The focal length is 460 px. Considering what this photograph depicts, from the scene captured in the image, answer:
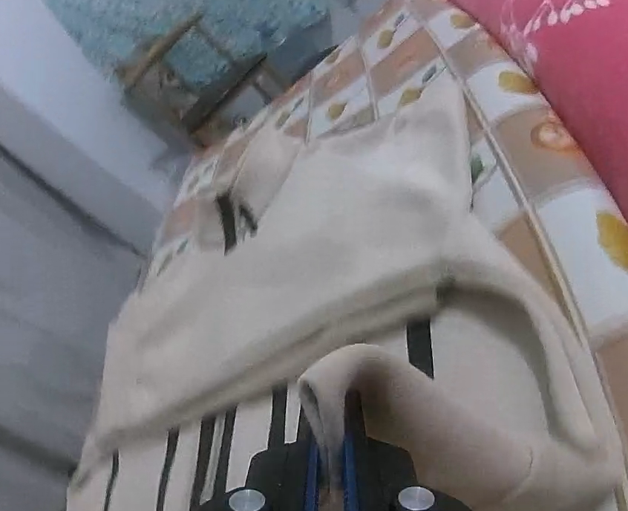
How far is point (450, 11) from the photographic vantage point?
49.4 cm

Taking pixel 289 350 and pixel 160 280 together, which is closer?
pixel 289 350

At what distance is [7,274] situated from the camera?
1.48m

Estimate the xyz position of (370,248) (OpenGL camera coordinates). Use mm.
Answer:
(38, 5, -307)

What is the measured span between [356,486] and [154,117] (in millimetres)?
2410

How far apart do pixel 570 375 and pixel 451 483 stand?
7.2 centimetres

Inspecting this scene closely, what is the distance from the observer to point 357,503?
75 millimetres

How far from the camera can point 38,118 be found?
164.8cm

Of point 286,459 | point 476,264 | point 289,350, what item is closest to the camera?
point 286,459

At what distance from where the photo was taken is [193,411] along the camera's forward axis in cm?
34.5

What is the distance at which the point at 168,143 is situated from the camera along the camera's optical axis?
2.28 meters

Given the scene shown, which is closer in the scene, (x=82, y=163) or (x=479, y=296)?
(x=479, y=296)

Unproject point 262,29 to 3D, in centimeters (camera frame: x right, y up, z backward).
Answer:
(-24.8, 108.1, -198.1)

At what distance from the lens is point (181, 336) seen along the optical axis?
438mm

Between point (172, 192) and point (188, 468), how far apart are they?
1941 millimetres

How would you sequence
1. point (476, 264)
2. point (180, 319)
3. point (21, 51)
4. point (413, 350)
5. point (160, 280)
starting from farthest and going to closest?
point (21, 51), point (160, 280), point (180, 319), point (413, 350), point (476, 264)

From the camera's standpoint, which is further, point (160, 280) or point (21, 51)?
point (21, 51)

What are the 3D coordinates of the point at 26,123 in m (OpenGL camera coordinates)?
(-1.253, 0.607, -1.656)

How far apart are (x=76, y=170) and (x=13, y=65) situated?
0.61 metres

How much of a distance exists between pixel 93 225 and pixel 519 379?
2.19m

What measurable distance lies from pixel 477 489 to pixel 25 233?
193.9 centimetres

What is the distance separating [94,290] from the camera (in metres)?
1.76

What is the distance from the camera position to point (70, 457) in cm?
139.5
